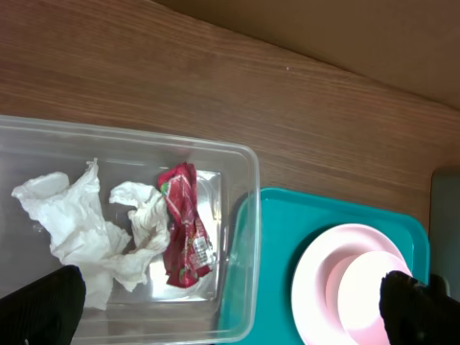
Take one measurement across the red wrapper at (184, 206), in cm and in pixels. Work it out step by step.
Actual span ≈ 13.3 cm
Edges: (181, 164), (190, 285)
Span in pixels = √((190 - 181)² + (285 - 164)²) = 121 px
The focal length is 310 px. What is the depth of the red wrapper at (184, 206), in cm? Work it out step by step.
Depth = focal length × actual span / span in pixels = 310 × 13.3 / 121 = 34.1 cm
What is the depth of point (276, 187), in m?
0.431
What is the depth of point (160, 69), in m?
0.412
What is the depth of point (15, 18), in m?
0.372
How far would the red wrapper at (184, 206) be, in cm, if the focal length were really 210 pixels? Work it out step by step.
Depth = focal length × actual span / span in pixels = 210 × 13.3 / 121 = 23.1 cm
